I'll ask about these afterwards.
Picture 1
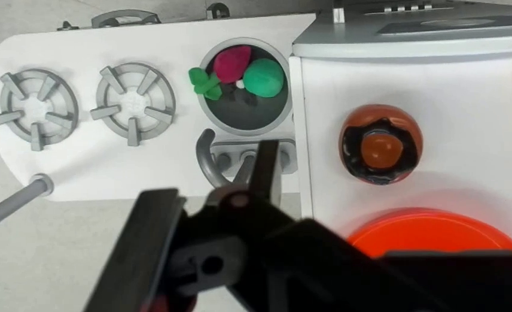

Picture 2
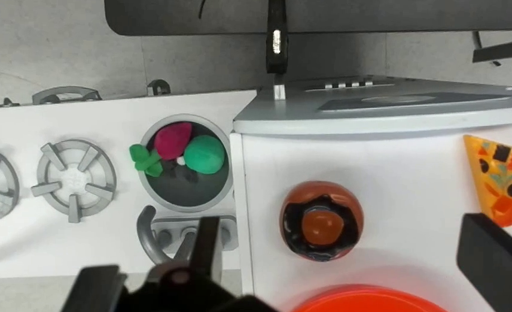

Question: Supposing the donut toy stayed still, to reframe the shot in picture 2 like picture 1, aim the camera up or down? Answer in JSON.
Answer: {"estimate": "down"}

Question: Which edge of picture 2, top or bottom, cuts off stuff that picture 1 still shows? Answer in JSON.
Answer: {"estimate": "bottom"}

